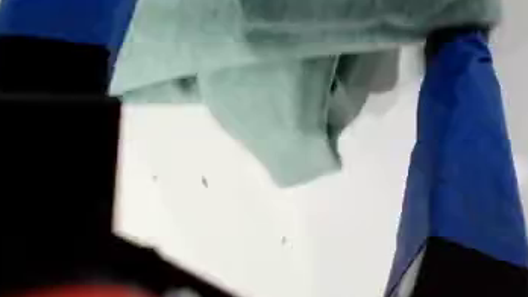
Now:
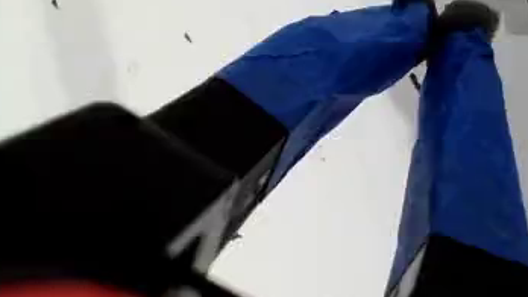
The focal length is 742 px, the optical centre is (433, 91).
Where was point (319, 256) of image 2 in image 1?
out of view
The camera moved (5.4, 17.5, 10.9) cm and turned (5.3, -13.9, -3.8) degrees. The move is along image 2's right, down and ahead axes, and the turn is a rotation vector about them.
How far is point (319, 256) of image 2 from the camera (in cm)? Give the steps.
Same point in image 1: out of view, so can't triangulate
Estimated depth ≈ 24.1 cm
